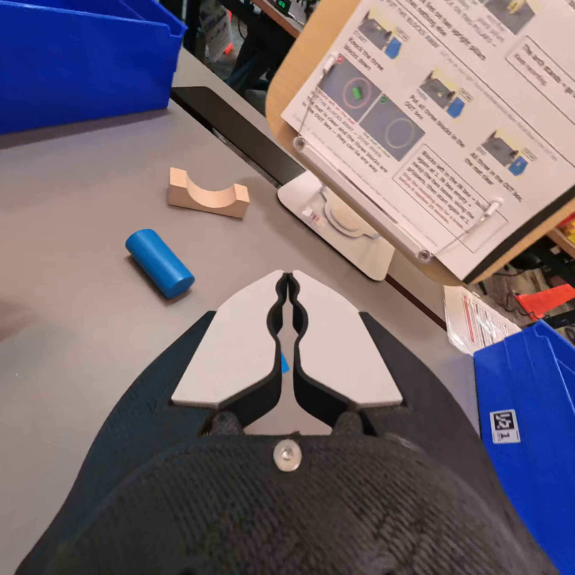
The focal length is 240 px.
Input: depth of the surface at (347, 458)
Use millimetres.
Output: 49 mm
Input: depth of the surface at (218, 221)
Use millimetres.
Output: 302 mm
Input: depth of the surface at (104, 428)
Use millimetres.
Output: 58 mm
